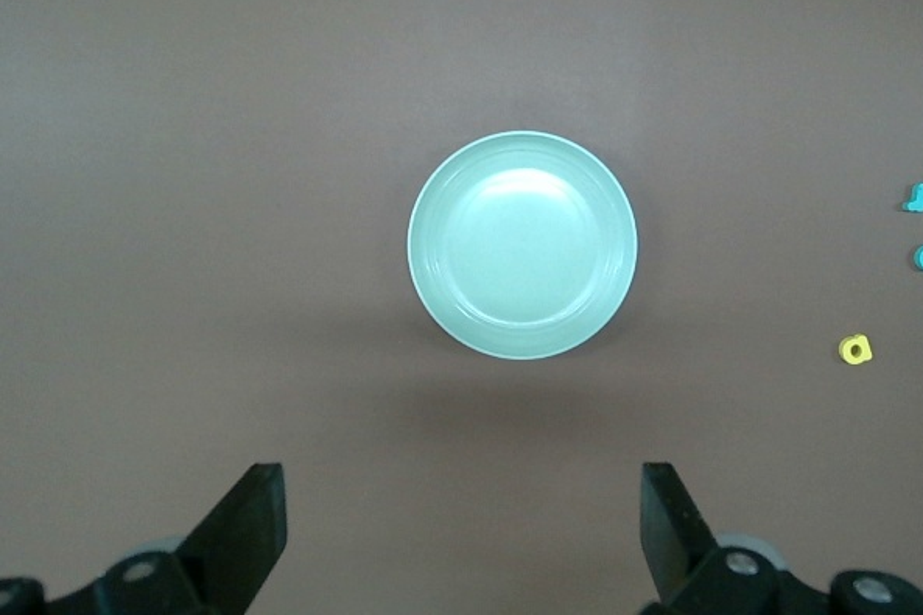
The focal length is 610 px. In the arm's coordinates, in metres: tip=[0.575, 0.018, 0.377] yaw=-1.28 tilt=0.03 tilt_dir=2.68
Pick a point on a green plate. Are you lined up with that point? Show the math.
Green plate: pixel (523, 226)
Where the gripper would land: (501, 270)
Offset right in the picture: about 0.021 m
Offset up in the picture: about 0.039 m
Picture right, in the arm's axes = (cos(yaw), sin(yaw)) = (cos(-1.28), sin(-1.28)) = (0.287, -0.958)
Picture up, in the arm's axes = (-sin(yaw), cos(yaw)) = (0.958, 0.287)
Move = offset right * picture right + offset up * picture up = 0.021 * (0.287, -0.958) + 0.039 * (0.958, 0.287) = (0.043, -0.009) m
New position = tip + move = (0.575, 0.018) + (0.043, -0.009) = (0.618, 0.009) m
Length of the move = sqrt(0.043^2 + (-0.009)^2) = 0.044 m
Lined up (within 0.02 m)? 0.044 >= 0.02, so no
